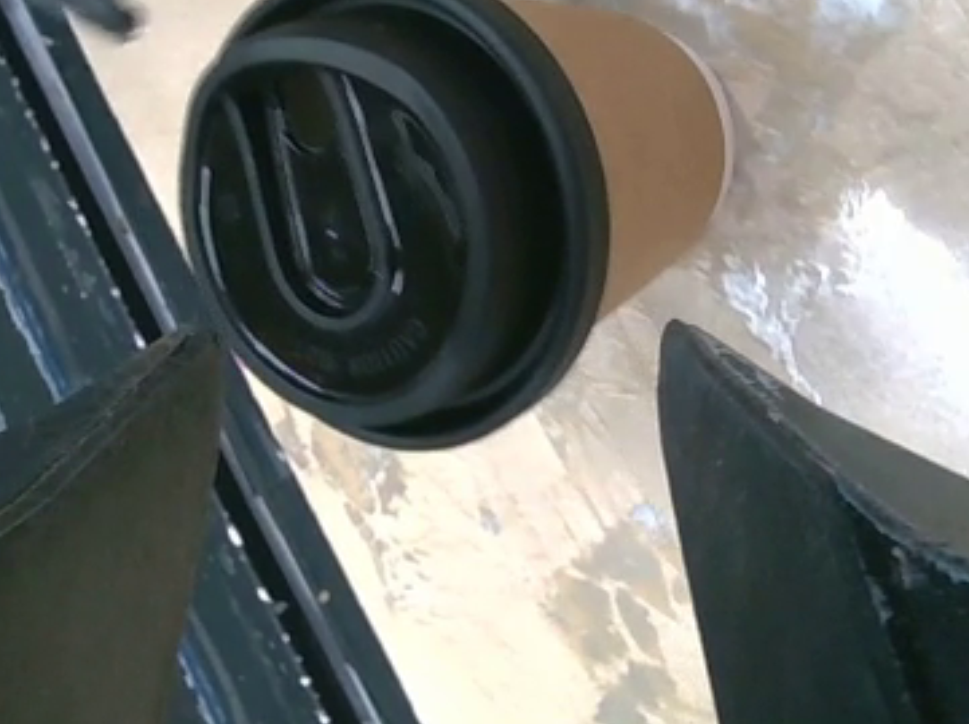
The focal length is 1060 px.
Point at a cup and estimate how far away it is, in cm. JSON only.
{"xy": [438, 170], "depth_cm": 16.6}
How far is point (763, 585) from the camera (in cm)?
9.9
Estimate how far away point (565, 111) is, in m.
0.17
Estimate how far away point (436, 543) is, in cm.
33.1
